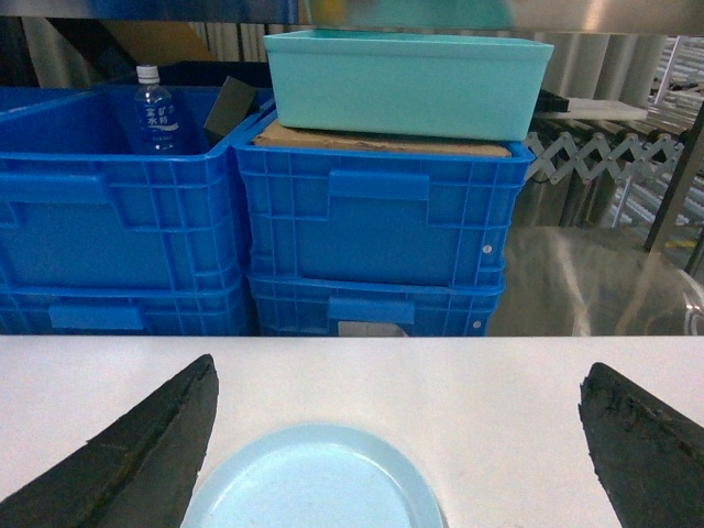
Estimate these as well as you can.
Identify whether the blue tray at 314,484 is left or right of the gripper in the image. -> Left.
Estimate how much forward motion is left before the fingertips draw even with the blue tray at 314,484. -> Approx. 144 mm.
